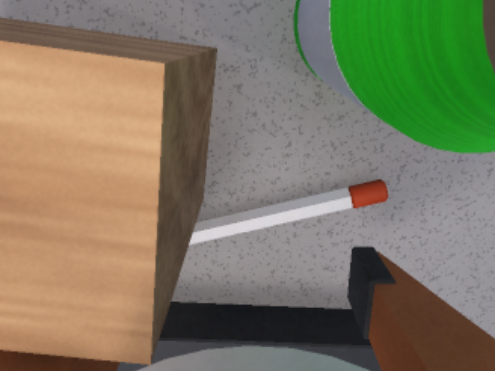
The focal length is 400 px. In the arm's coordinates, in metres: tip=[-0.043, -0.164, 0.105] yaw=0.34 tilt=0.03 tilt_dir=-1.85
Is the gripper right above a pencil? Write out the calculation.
Pencil: at (292, 211)
Spot straight below the gripper: (249, 232)
Gap right in the picture ~ 0.016 m
Gap up in the picture ~ 0.013 m
Picture right, in the arm's axes = (cos(yaw), sin(yaw)) = (cos(0.34), sin(0.34)) = (0.943, 0.333)
Picture up, in the arm's axes = (-sin(yaw), cos(yaw)) = (-0.333, 0.943)
Move = gap right * picture right + gap up * picture up = 0.016 * (0.943, 0.333) + 0.013 * (-0.333, 0.943) = (0.011, 0.018) m
Goal = tip + move = (-0.043, -0.164) + (0.011, 0.018) = (-0.032, -0.146) m
Length of the move = sqrt(0.011**2 + 0.018**2) = 0.021 m
Lined up (within 0.02 m)? 0.021 >= 0.02, so no
